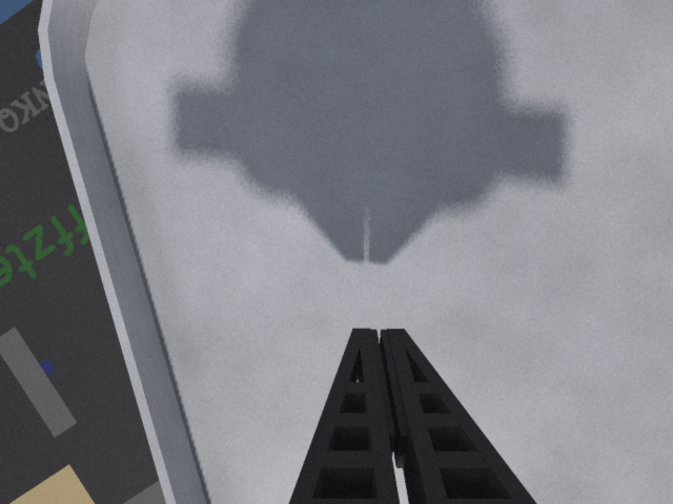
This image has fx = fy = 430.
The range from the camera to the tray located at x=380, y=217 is 13.2 centimeters.
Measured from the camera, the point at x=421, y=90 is 13.1 centimeters away.
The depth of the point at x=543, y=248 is 13.0 centimeters.
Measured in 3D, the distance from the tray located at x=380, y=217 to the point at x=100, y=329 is 9.9 centimeters.
